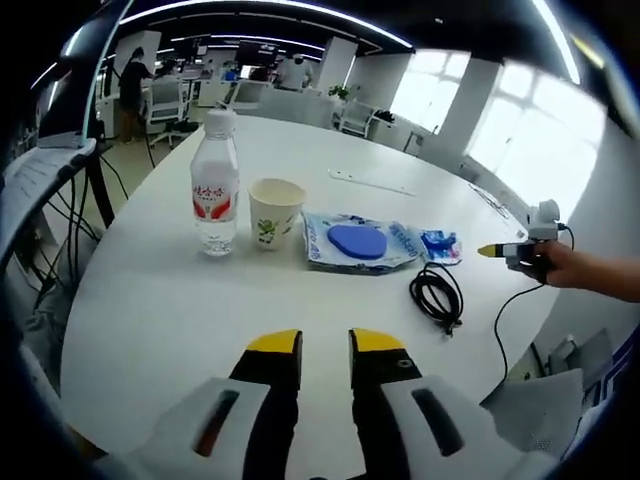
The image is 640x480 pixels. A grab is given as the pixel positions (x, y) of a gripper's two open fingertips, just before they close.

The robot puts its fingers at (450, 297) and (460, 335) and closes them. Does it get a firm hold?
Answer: No

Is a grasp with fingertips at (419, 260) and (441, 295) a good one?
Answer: Yes

